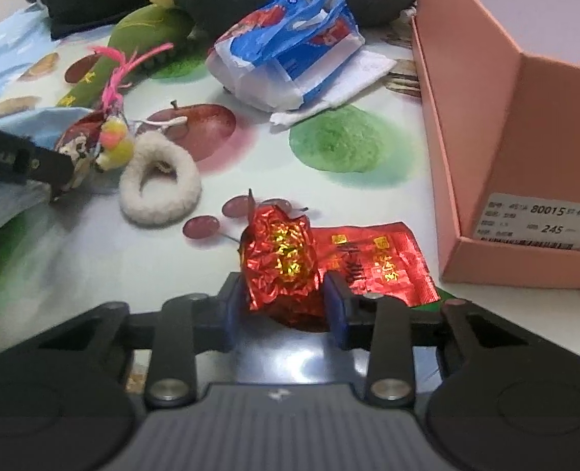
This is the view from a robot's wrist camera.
Depth-wise, of the salmon-pink cardboard box at pixel [555, 119] and the crumpled red-and-gold foil wrapper at pixel [280, 257], the nearer is the salmon-pink cardboard box.
The camera's distance to the point at [465, 59] comes out to 6.4 inches.
Measured from the camera, the point at [60, 434] is 1.7 inches away.
Of the point at [357, 45] and the point at [562, 263], the one in front from the camera's view is the point at [562, 263].
Measured from the camera, the point at [149, 157] is 9.4 inches away.
The distance between the lens and the point at [226, 200] is 9.1 inches.
The distance between the lens and the point at [224, 316] is 3.9 inches.
